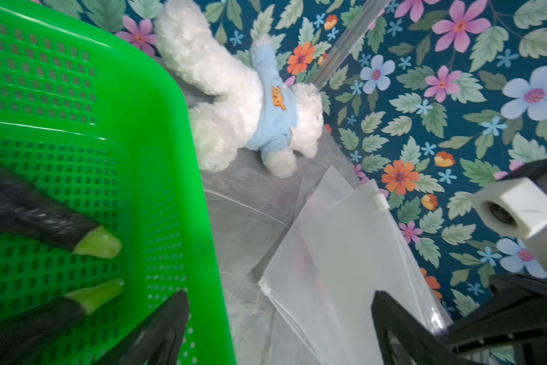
[request] please estimate depth for the green perforated plastic basket at x=96, y=138
Answer in a sentence.
[reply] The green perforated plastic basket at x=96, y=138 appears at a camera distance of 21.7 cm.
[request] To center the green perforated plastic basket at x=96, y=138 on the gripper's axis, what sideways and vertical motion is required? Answer in a sentence.
[reply] Pointing the fingers straight at the green perforated plastic basket at x=96, y=138 calls for a shift of 19.8 cm left and 3.1 cm up.
[request] how much left or right till im lined up with the white plush bear at x=262, y=115
Answer in a sentence.
[reply] To line the gripper up with the white plush bear at x=262, y=115, it needs to move 3.3 cm left.
[request] Forward distance along the gripper's pointing direction, fingertips to the eggplant at x=46, y=213? Answer in a sentence.
[reply] To be level with the eggplant at x=46, y=213, the gripper must still advance 6.4 cm.
